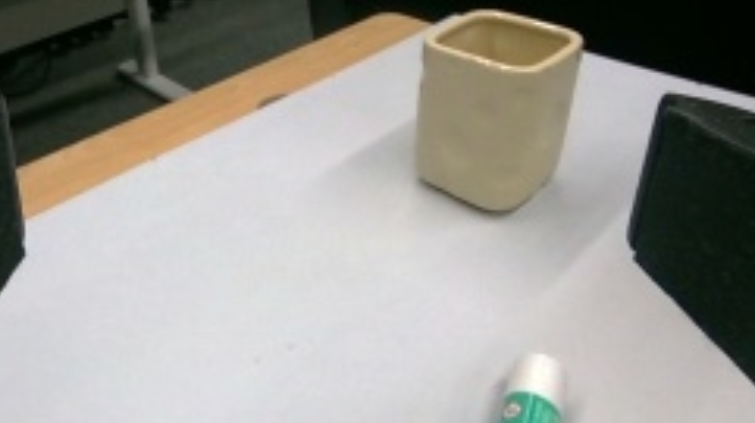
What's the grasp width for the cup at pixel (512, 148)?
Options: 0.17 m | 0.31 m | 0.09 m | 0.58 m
0.09 m

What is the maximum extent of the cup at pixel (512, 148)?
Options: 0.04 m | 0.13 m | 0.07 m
0.13 m

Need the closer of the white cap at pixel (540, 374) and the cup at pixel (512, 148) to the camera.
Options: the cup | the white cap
the white cap

